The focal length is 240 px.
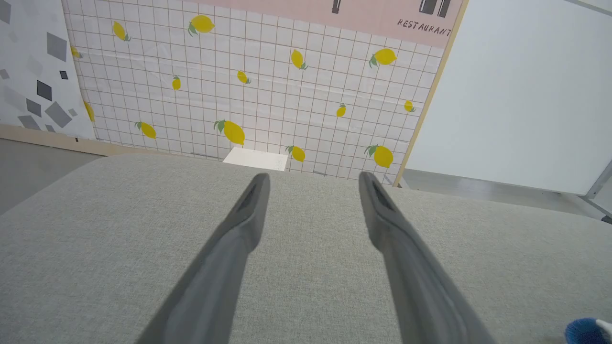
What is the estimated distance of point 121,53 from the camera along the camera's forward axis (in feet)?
2.55

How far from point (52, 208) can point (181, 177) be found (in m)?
0.15

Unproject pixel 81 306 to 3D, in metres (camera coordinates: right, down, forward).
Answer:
(-0.186, 0.120, 0.185)

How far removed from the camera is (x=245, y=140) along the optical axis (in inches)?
36.24

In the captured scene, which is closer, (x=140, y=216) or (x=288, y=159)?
(x=140, y=216)

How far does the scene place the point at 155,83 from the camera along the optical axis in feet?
2.71

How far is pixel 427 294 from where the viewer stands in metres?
0.07

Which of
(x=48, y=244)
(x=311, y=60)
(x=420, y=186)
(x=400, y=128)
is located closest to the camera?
(x=48, y=244)

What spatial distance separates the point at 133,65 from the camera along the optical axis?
2.614ft

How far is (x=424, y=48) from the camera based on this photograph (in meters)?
0.74

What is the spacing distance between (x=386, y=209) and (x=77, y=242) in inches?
12.40

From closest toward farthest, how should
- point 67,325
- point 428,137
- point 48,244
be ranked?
1. point 67,325
2. point 48,244
3. point 428,137

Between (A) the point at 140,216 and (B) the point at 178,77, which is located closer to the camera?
(A) the point at 140,216

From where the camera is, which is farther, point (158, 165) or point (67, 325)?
point (158, 165)

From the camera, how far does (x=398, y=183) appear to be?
1016mm

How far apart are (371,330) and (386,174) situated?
0.82 m

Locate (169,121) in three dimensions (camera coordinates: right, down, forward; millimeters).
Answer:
(-514, -160, 895)

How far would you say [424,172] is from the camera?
1158mm

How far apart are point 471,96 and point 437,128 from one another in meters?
0.18

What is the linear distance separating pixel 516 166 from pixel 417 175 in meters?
0.48

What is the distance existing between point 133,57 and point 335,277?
0.95 metres

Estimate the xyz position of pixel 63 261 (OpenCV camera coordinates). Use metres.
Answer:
(-0.236, 0.096, 0.218)

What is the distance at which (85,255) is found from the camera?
227 mm
